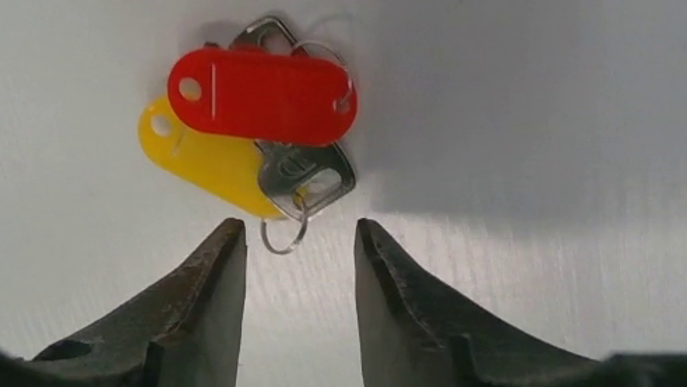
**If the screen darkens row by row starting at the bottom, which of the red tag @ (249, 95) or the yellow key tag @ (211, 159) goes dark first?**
The yellow key tag

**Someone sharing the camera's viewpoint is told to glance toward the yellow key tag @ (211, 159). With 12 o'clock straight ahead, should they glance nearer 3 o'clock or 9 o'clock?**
9 o'clock

